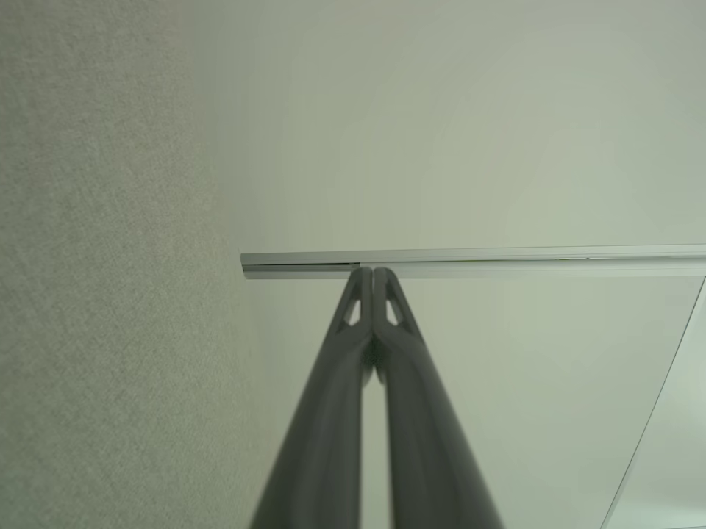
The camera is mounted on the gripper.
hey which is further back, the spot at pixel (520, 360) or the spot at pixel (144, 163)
The spot at pixel (520, 360).
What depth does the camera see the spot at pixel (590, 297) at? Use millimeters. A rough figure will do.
730 millimeters.
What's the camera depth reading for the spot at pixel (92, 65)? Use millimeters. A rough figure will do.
199 millimeters.
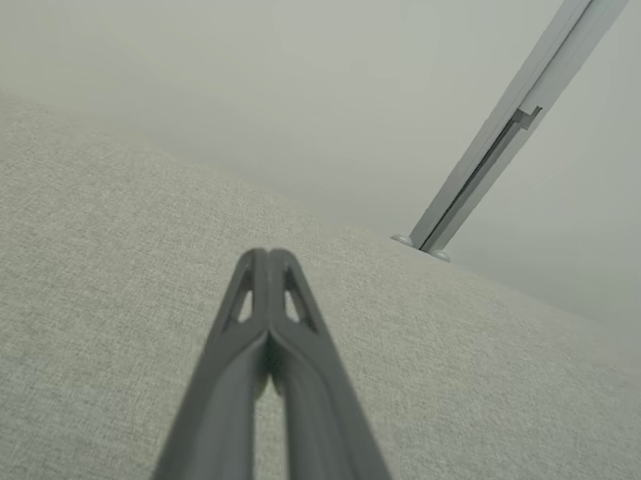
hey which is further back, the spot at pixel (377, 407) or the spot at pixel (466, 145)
The spot at pixel (466, 145).
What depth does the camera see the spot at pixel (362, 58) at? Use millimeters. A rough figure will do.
631 millimeters.
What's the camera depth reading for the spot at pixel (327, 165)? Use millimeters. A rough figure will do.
715 millimeters.
